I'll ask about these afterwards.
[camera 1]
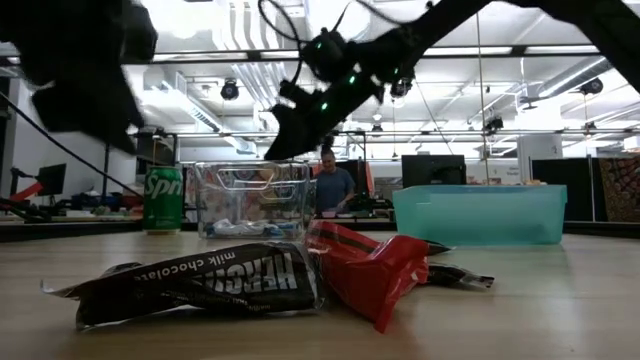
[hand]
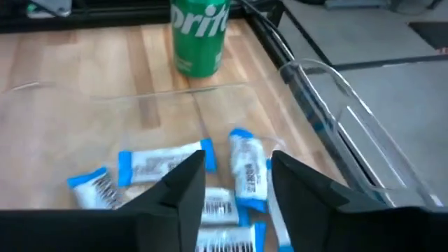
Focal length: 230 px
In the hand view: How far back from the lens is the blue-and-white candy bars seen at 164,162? Approximately 21.9 cm.
